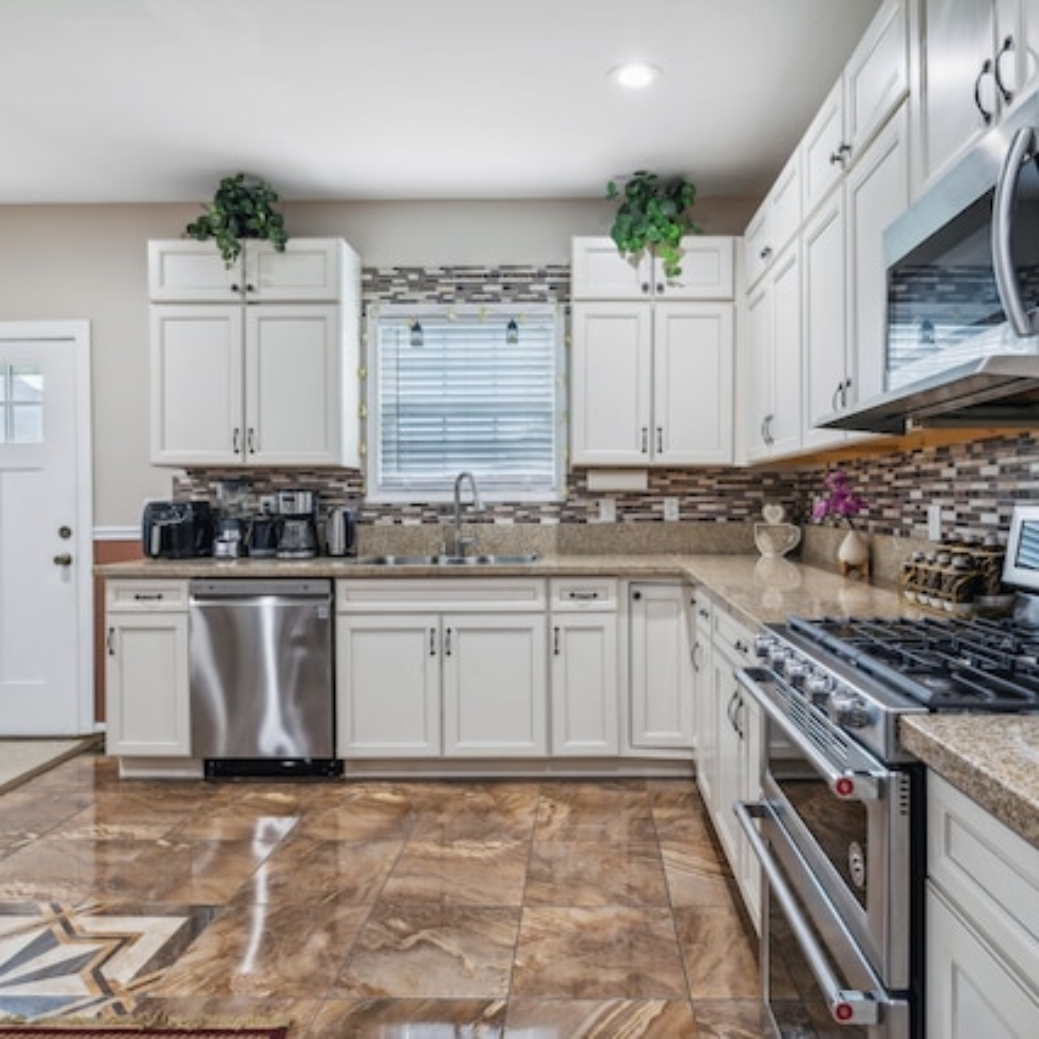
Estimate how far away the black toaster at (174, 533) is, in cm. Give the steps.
Opposite edges: (141, 530), (214, 529)
Real size ~ 32.6 cm
Size in the image = sqrt((214 - 141)**2 + (530 - 529)**2) = 73 px
Focal length ~ 850 px
Distance from the camera = focal length * real size / size in the image = 850 * 32.6 / 73 = 379.6 cm
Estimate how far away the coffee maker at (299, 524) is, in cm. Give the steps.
Opposite edges: (297, 490), (297, 558)
Real size ~ 31.3 cm
Size in the image = 558 - 490 = 68 px
Distance from the camera = focal length * real size / size in the image = 850 * 31.3 / 68 = 391.2 cm
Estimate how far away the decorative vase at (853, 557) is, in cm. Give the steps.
Opposite edges: (854, 530), (852, 578)
Real size ~ 16.4 cm
Size in the image = sqrt((854 - 852)**2 + (578 - 530)**2) = 48 px
Distance from the camera = focal length * real size / size in the image = 850 * 16.4 / 48 = 290.4 cm
